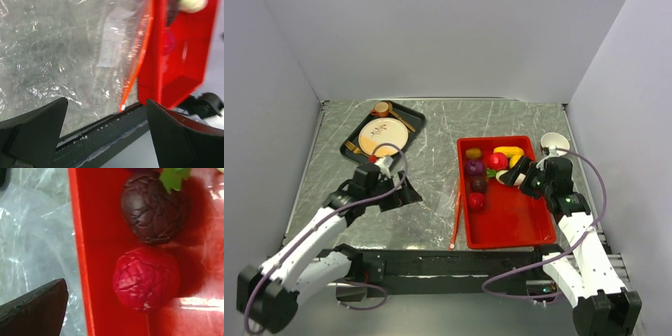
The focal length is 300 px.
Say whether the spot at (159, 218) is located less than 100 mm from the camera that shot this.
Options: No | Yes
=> No
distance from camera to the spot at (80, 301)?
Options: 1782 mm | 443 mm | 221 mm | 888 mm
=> 443 mm
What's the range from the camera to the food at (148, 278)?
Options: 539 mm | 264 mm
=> 264 mm
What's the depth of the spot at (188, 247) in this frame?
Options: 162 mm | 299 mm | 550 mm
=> 299 mm
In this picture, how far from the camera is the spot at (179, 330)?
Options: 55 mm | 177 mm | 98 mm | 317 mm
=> 317 mm
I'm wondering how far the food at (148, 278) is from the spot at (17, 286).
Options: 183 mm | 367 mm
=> 367 mm
